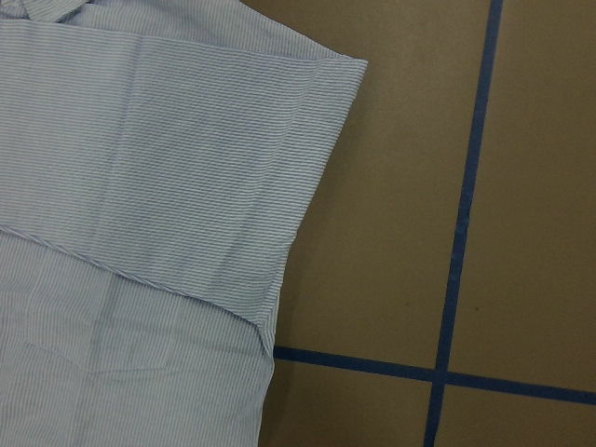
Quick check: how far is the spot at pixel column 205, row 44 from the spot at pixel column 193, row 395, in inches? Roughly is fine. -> approx 11 in
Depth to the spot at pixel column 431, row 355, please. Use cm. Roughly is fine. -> It's roughly 34 cm from the lens.
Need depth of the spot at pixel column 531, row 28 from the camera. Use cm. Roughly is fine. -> It's about 35 cm away.
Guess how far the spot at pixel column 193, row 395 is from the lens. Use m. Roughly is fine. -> It's 0.33 m away.
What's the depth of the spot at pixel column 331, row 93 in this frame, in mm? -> Estimated at 337 mm.
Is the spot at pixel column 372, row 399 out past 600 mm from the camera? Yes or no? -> no
